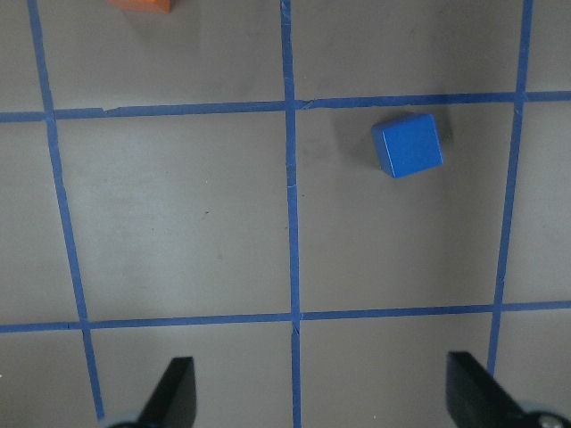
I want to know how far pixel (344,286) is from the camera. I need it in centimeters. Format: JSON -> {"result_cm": 47.7}
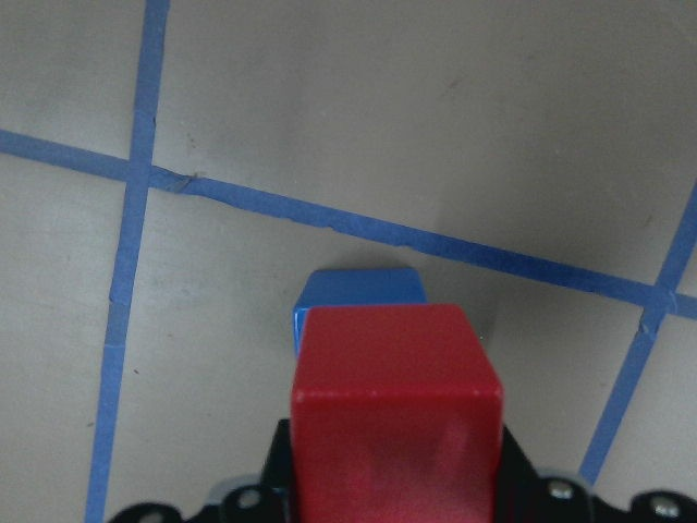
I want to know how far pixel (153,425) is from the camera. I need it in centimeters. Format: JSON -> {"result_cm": 25.3}
